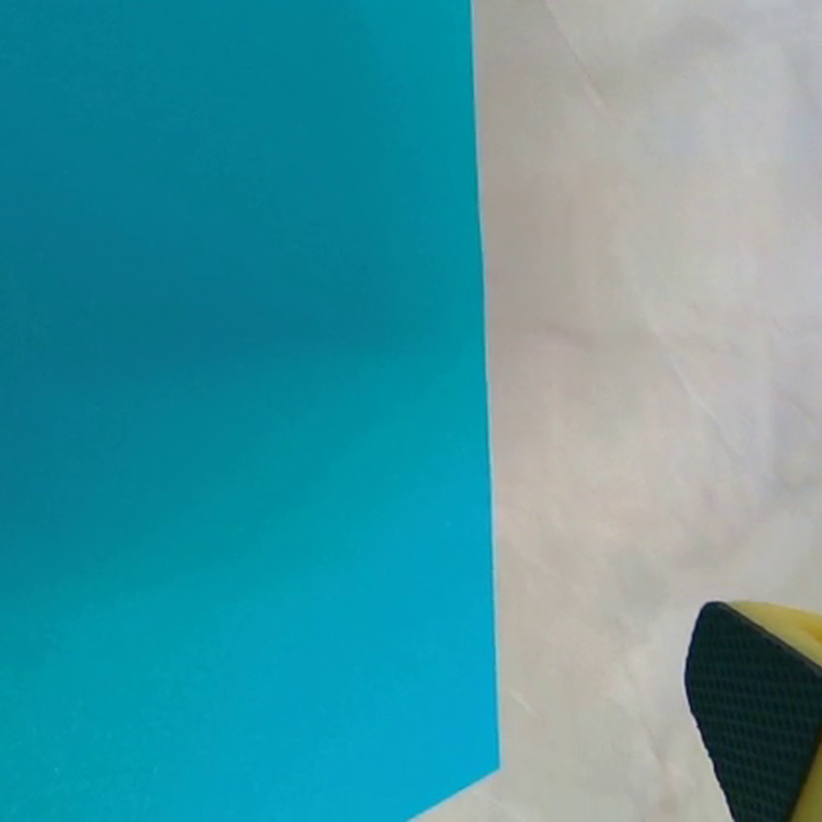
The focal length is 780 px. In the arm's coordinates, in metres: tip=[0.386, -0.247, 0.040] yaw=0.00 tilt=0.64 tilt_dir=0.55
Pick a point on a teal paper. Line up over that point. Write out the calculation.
Teal paper: at (83, 292)
Where the gripper would land: (222, 578)
Error right in the image ~ -0.018 m
Error up in the image ~ 0.042 m
Image right, in the arm's axes = (cos(yaw), sin(yaw)) = (cos(0.00), sin(0.00)) = (1.000, 0.000)
Image up, in the arm's axes = (-sin(yaw), cos(yaw)) = (0.000, 1.000)
Move = error right * image right + error up * image up = -0.018 * (1.000, 0.000) + 0.042 * (0.000, 1.000) = (-0.018, 0.042) m
Goal = tip + move = (0.386, -0.247) + (-0.018, 0.042) = (0.368, -0.205) m
Distance to move = sqrt((-0.018)**2 + 0.042**2) = 0.046 m
Lined up already (within 0.02 m)? 0.046 >= 0.02, so no
